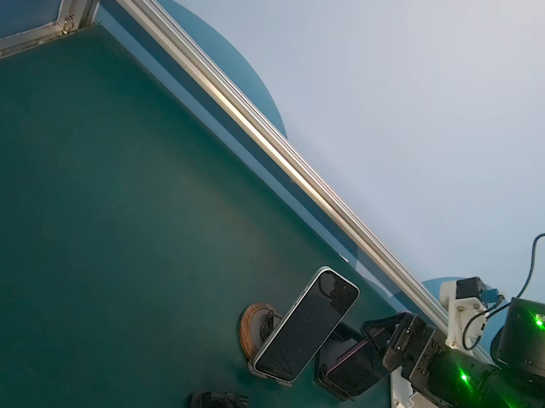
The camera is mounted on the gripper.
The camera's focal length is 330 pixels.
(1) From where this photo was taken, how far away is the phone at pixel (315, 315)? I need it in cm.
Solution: 37.8 cm
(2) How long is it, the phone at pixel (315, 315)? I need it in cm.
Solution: 14.5 cm
